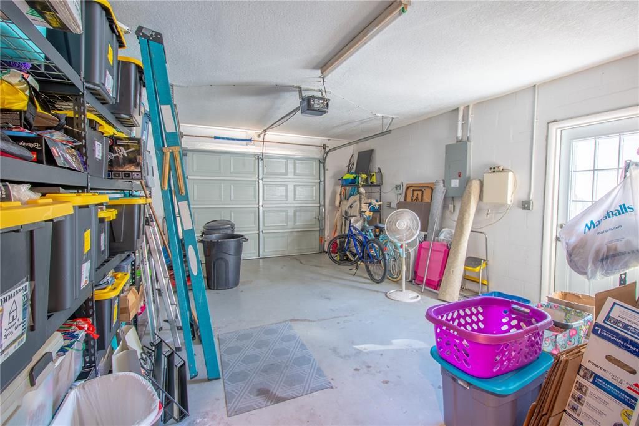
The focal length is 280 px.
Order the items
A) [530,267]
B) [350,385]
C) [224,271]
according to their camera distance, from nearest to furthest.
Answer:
[350,385] < [530,267] < [224,271]

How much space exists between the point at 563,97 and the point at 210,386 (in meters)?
4.09

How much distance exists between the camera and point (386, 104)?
12.5ft

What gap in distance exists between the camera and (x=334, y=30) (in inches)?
81.7

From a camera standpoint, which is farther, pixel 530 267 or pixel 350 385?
pixel 530 267

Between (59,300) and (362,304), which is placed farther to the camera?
(362,304)

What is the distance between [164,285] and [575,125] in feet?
13.4

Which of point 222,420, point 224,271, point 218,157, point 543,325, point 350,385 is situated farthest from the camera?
point 218,157

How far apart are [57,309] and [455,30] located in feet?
8.96

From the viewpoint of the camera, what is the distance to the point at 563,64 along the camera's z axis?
8.35 ft

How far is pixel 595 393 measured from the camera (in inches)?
41.3

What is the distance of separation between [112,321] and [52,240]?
2.64ft

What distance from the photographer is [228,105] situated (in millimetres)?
3877

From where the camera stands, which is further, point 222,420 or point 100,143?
point 222,420

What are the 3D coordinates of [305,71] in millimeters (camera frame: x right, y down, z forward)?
(-140, -1412, 2781)

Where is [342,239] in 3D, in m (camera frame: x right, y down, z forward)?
(0.43, 0.50, 5.27)

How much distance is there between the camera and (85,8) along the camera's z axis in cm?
113

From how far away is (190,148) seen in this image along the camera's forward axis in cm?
507

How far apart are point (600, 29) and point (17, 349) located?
3.49 metres

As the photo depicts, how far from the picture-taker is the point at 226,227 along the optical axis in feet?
14.1

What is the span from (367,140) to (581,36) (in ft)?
12.6

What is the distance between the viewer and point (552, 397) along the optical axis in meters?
1.14

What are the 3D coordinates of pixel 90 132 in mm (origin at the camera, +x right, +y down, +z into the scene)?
(-999, -350, 1216)
